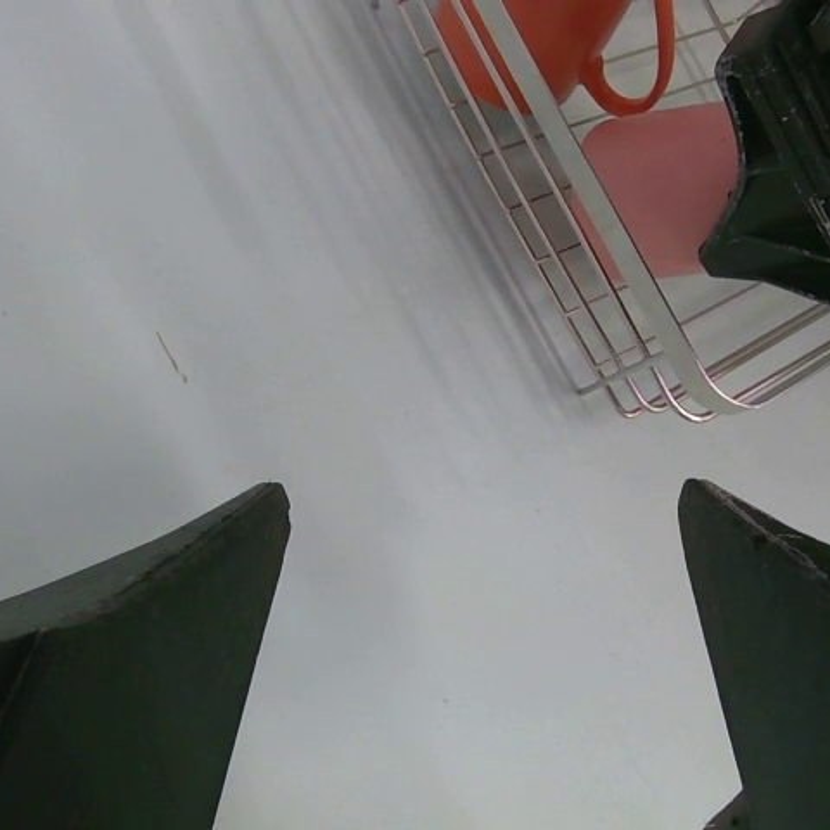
For alignment with the rack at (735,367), is a rightward move of the end effector required?
Yep.
60 centimetres forward along the gripper axis — would that still leave it short of the handle?
Nope.
Give me the side offset to the handle, measured from the fingertips. A rough figure will do. Say it as you would aloud.
Five centimetres to the right.
How far is the rack from where the picture was taken? A rough figure will do. Say it as you would aloud.
Thirty-eight centimetres.
